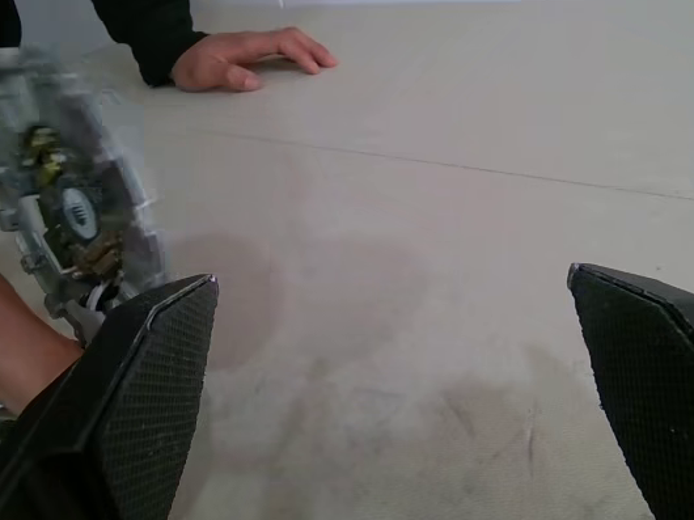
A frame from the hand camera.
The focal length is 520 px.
Of the surface at column 436, row 271 and the surface at column 214, row 235, which one is farther from the camera? Answer in a sentence.
=> That's the surface at column 214, row 235.
how far is the surface at column 290, row 36 from the surface at column 436, row 271 in real life
Tell me briefly.
=> 33.8 centimeters
Give the depth of the surface at column 681, row 207 relative to the camera. Answer in a sentence.
=> I'd say 23.5 centimeters.
Quick one: depth of the surface at column 290, row 36? Answer in a sentence.
=> It's about 47.7 centimeters away.
Depth estimate for the surface at column 466, row 425, please. Answer in a sentence.
=> I'd estimate 17.1 centimeters.
Distance of the surface at column 669, row 435 relative to the surface at column 214, row 235? Tell me briefly.
=> Roughly 25.2 centimeters.
Give me the depth of the surface at column 669, row 435. Answer in a sentence.
=> I'd estimate 7.2 centimeters.
